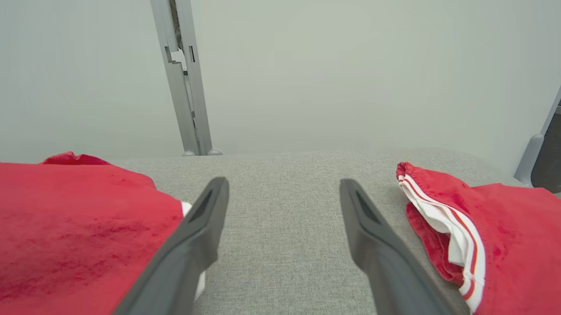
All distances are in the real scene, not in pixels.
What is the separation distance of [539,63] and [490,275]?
2.593 feet

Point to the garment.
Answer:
(34, 227)

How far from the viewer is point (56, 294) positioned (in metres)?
0.168

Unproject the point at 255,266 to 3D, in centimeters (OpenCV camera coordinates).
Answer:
(-2.2, 9.5, 24.2)

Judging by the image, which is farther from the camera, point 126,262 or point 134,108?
point 134,108

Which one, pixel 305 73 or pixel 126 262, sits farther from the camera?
pixel 305 73

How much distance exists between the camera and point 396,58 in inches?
26.67

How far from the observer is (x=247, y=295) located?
218 millimetres

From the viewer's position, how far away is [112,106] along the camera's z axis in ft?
2.222

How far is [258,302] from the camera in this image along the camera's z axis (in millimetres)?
213

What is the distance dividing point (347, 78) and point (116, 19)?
53.9 cm

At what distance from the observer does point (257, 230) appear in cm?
28.0

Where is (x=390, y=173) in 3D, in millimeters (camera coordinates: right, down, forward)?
(150, 22, 384)

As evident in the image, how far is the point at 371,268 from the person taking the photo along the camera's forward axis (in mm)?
77

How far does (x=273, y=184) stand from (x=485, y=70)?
2.225 ft

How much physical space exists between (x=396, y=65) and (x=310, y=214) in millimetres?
538

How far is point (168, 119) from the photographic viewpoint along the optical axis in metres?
0.705

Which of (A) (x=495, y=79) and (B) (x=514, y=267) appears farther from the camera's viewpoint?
(A) (x=495, y=79)
